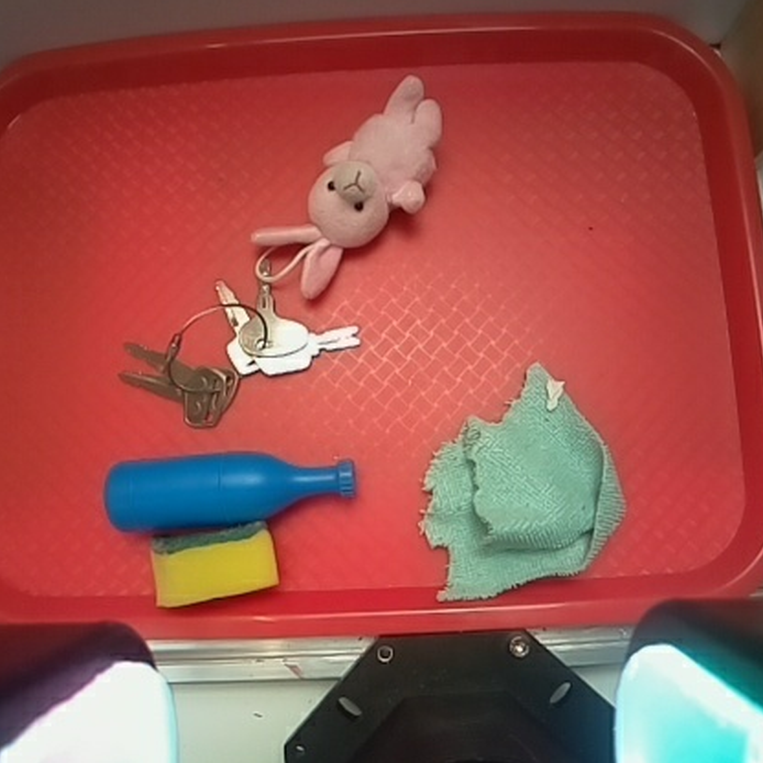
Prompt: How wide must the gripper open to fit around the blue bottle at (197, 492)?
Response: 33 mm

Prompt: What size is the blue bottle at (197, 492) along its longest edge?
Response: 118 mm

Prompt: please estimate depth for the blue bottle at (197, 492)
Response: 281 mm

